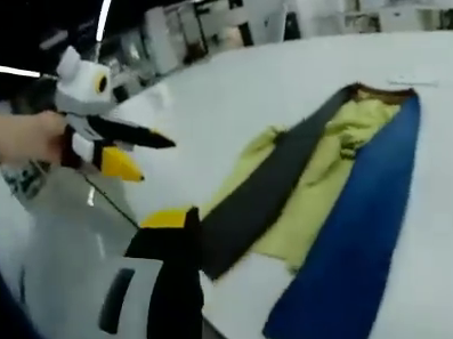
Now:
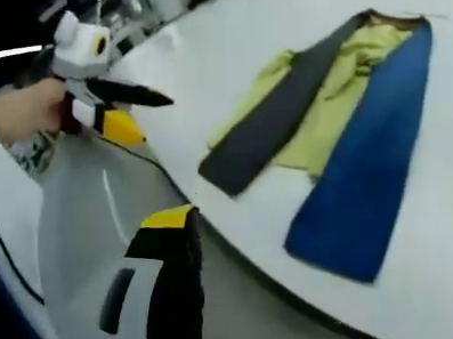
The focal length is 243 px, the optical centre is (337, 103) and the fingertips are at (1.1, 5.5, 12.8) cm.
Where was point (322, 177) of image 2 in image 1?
[301, 269]
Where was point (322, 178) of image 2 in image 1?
[301, 270]
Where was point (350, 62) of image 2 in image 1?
[335, 143]
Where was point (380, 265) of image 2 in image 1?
out of view
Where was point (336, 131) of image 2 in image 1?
[317, 221]
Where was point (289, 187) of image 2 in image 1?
[268, 277]
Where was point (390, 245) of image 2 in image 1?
[372, 335]
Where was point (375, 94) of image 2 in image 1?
[360, 178]
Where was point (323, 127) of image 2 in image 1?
[305, 215]
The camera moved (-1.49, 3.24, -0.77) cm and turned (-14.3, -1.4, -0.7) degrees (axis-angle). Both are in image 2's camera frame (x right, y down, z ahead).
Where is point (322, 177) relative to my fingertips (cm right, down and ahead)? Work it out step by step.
Match in image 1: (301, 269)
Lens distortion: too large to triangulate
Estimated depth ~ 22.4 cm
Right of the camera ~ -1.4 cm
Down from the camera ~ 7.0 cm
Offset = (right, down, depth) - fingertips = (-1.4, 7.0, 22.4) - (1.1, 5.5, 12.8) = (-2.5, 1.5, 9.6) cm
Between the fingers? no
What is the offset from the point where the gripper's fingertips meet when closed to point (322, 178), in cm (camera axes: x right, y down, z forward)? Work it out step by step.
Match in image 1: (301, 270)
Lens distortion: too large to triangulate
Estimated depth ~ 22.3 cm
Right of the camera ~ -1.4 cm
Down from the camera ~ 7.1 cm
Offset = (right, down, depth) - fingertips = (-1.4, 7.1, 22.3) - (1.1, 5.5, 12.8) = (-2.5, 1.6, 9.5) cm
Between the fingers? no
